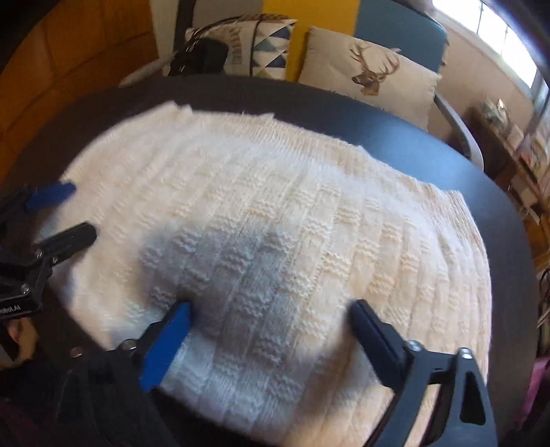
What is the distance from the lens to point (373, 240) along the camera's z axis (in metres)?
0.129

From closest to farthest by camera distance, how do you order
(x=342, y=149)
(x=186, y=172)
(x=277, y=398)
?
(x=277, y=398), (x=186, y=172), (x=342, y=149)

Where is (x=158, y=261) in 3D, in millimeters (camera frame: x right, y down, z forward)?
(-68, 16, 111)

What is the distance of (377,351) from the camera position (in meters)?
0.078

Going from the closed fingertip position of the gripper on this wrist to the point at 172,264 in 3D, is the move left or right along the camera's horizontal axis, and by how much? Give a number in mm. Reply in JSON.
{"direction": "left", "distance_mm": 59}

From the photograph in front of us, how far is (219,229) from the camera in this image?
0.407 ft

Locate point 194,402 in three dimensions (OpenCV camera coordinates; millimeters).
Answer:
(-43, 91, 81)

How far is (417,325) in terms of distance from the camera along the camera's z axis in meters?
0.102

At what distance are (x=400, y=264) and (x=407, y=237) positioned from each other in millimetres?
27

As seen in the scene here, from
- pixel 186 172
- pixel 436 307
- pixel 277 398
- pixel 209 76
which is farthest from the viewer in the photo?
pixel 209 76

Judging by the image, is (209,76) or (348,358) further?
(209,76)

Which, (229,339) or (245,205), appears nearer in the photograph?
(229,339)

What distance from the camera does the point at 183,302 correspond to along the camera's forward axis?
0.096 m

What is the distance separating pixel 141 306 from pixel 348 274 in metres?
0.124

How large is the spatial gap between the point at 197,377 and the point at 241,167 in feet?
0.477

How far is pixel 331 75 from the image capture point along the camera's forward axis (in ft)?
1.803

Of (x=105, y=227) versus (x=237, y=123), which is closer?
(x=105, y=227)

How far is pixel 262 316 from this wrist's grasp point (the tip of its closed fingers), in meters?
0.027

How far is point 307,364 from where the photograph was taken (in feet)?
0.306

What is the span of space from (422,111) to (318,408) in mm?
921

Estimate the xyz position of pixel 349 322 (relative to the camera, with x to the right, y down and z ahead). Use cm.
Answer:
(4.2, 4.8, 10.4)

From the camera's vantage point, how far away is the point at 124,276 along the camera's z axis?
0.106m

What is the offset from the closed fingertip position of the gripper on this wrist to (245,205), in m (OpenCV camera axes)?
(-0.019, -0.055, 0.005)

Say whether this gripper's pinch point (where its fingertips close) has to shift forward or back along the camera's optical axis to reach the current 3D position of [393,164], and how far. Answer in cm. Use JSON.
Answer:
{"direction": "forward", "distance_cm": 8.2}

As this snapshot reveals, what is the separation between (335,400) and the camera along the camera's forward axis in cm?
8.5

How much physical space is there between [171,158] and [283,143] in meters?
0.105
